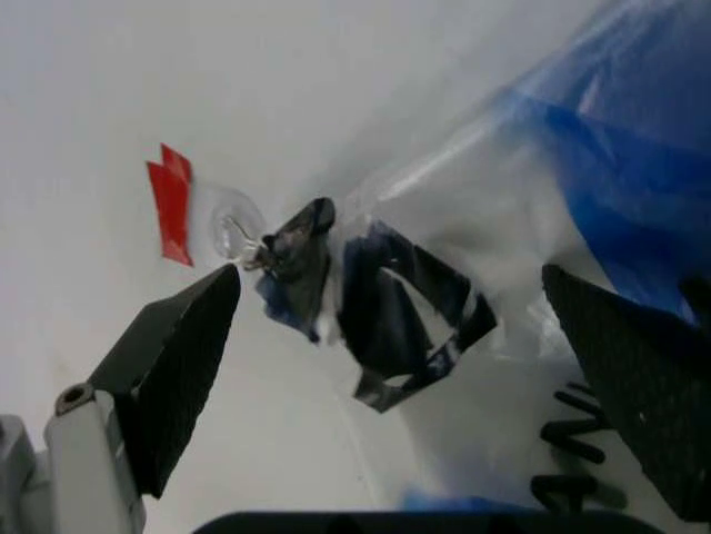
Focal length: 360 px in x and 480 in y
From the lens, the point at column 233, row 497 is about 336 mm away.
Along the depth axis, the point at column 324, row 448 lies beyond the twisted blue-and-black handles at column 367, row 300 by 110 mm.
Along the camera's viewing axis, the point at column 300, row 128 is 174 mm out.
